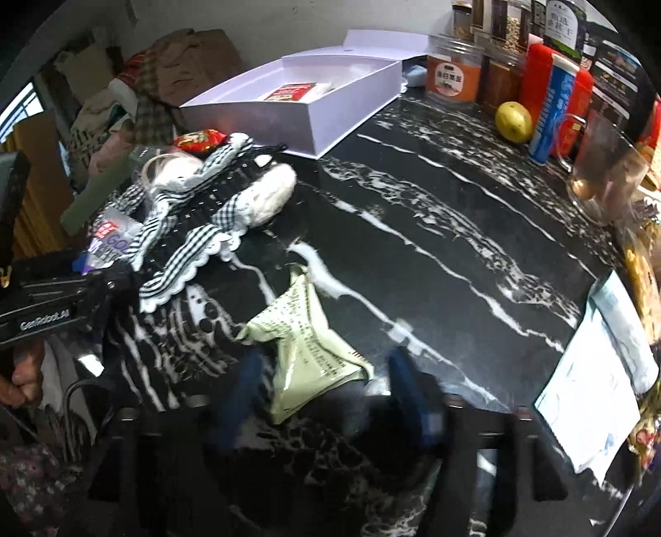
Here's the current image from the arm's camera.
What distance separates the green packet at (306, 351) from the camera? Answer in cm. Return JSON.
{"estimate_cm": 12.2}

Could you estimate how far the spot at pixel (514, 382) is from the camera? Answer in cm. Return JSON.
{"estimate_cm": 10.7}

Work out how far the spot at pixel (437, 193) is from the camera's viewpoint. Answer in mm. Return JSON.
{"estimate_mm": 182}

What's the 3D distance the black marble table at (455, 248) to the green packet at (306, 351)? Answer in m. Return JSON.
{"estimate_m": 0.116}

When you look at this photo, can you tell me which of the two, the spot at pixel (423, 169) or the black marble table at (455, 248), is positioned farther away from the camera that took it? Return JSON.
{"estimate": "spot at pixel (423, 169)"}

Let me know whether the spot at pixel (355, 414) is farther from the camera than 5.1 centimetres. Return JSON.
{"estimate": true}

